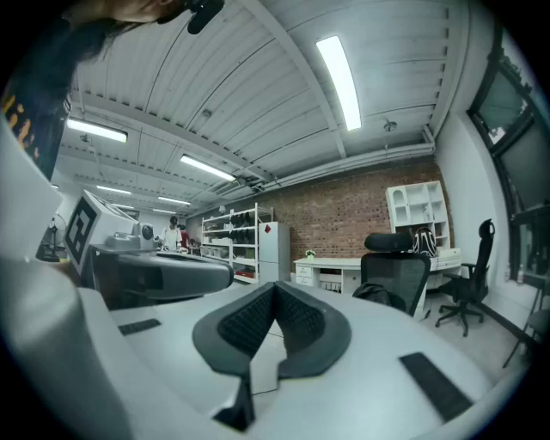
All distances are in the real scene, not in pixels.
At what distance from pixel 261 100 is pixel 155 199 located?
223.07 inches

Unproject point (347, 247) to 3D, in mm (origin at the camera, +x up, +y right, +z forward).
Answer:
(-551, 1354, 2215)

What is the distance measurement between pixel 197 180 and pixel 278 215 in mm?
2505

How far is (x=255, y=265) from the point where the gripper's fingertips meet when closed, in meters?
2.756

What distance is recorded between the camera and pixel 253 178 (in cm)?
332.1

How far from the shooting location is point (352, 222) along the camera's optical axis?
2.216m

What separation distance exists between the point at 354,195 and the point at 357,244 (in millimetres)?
924

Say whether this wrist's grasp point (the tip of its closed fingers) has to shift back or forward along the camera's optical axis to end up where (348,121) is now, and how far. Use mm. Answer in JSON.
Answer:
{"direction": "forward", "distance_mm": 1133}

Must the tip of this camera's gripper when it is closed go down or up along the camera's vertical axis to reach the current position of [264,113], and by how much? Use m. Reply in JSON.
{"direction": "up", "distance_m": 1.480}

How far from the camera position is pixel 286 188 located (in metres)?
3.166

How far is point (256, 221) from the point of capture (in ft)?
9.058

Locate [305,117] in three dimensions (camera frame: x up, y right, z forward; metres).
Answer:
(1.430, 0.428, 1.538)

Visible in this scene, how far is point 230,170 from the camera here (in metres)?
2.967

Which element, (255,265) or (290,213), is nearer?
(255,265)

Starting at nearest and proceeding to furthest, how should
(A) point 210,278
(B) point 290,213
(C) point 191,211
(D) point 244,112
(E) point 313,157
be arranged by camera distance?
(A) point 210,278, (D) point 244,112, (E) point 313,157, (B) point 290,213, (C) point 191,211

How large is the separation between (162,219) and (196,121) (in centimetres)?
565.6

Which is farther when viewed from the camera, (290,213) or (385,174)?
(290,213)

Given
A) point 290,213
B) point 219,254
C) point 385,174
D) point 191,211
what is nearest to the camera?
point 385,174

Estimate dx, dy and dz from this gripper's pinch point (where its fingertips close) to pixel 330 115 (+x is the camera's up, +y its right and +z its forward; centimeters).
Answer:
(139.4, 72.6, 124.8)

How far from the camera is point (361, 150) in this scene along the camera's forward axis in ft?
7.012

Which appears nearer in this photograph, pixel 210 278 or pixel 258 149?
pixel 210 278

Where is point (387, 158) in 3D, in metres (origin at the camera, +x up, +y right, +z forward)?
(1.050, 1.958, 1.735)

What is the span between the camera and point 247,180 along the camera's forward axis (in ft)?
11.118

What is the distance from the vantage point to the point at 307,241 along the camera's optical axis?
2.711 meters

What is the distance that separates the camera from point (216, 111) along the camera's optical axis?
1.359 meters

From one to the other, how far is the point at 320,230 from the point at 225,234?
2.810m

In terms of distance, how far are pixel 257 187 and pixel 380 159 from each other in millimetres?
2718
